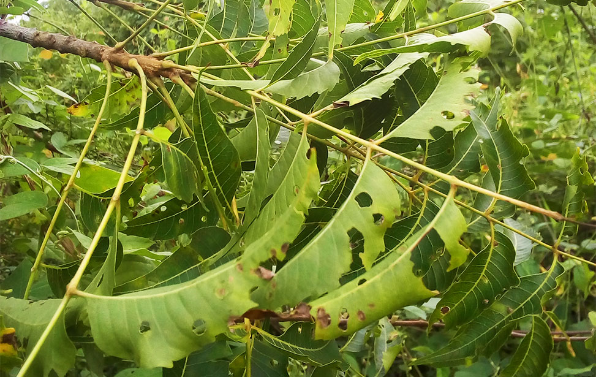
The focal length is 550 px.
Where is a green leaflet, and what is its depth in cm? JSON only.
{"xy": [203, 293], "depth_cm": 16.0}
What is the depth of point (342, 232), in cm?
17.3
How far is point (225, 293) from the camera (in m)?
0.158
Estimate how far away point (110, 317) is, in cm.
16.7
